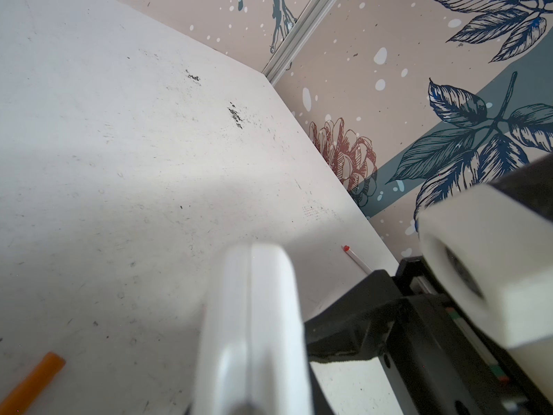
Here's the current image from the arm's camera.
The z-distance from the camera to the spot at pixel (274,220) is 0.320m.
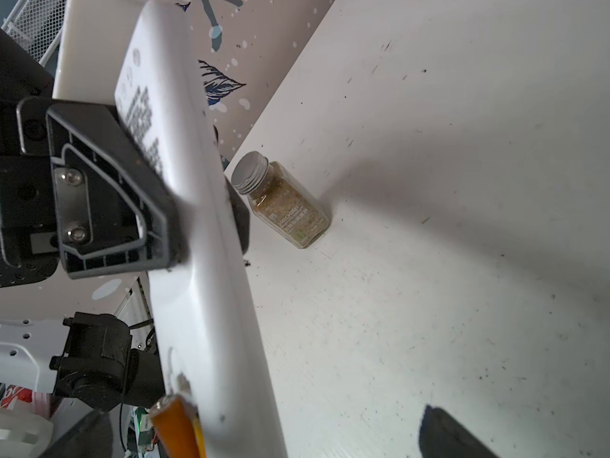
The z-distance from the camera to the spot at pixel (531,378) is 0.210m.
